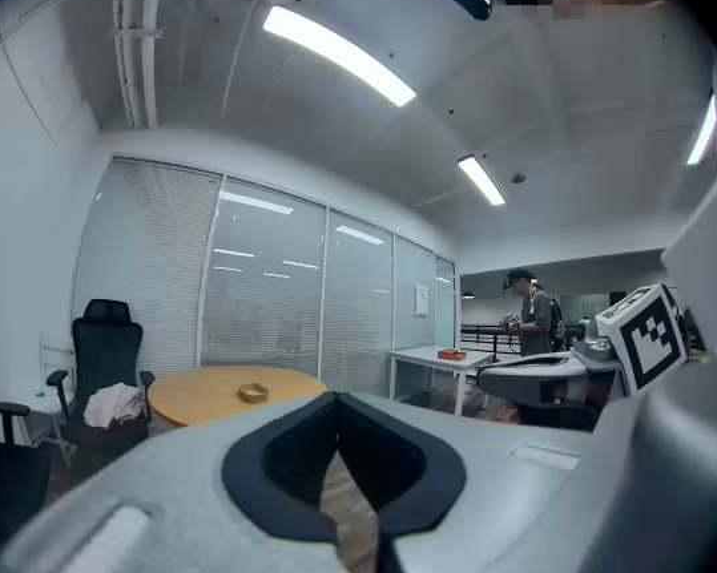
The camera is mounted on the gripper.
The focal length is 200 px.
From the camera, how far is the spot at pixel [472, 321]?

4.79 m

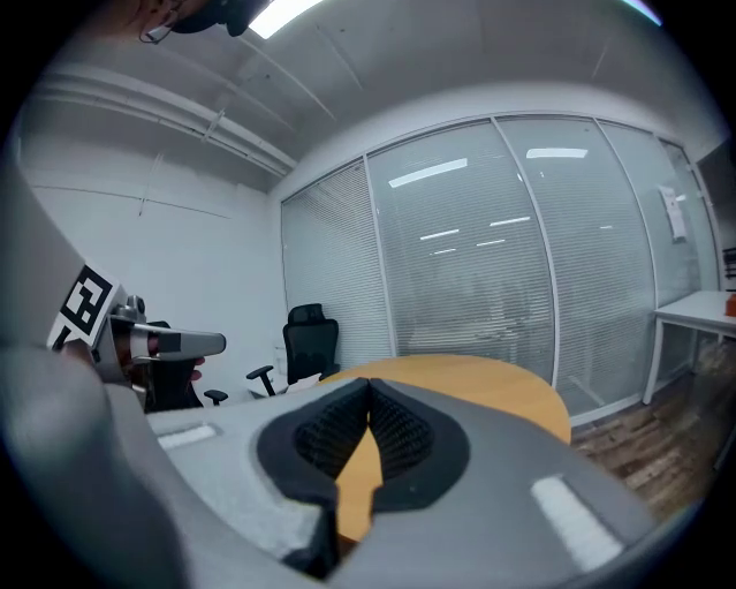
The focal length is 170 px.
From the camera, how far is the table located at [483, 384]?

0.57 m

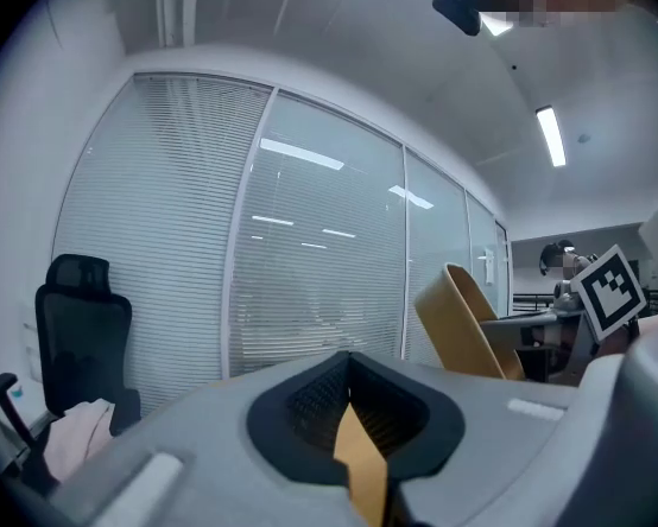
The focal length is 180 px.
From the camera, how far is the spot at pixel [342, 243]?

1.04 m

